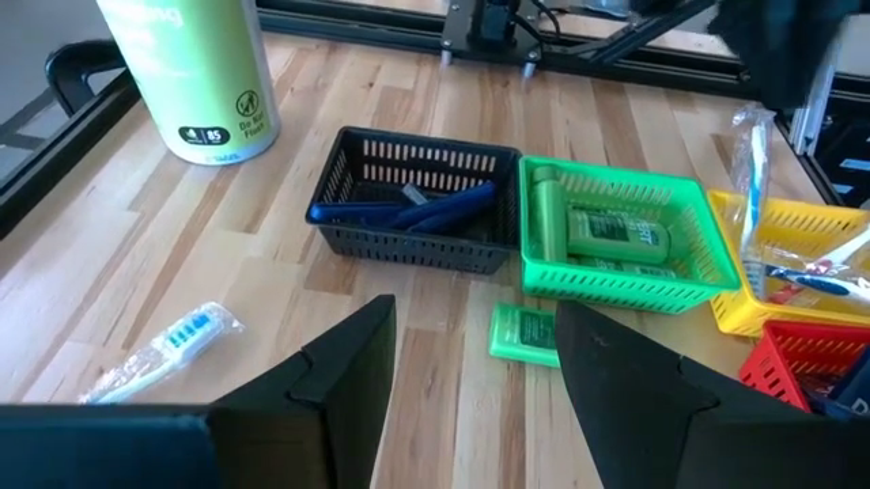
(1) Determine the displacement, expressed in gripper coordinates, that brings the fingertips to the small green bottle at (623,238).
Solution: 13.2cm right, then 5.3cm down, then 22.5cm forward
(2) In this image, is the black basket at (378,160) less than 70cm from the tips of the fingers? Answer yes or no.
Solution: Yes
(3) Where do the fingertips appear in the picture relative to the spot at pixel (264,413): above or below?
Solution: Above
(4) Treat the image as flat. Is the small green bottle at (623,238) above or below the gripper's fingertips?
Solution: Above
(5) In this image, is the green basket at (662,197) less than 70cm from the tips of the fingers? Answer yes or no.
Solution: Yes
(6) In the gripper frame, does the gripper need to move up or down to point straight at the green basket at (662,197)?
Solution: Down
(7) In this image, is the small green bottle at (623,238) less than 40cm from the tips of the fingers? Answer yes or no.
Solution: Yes
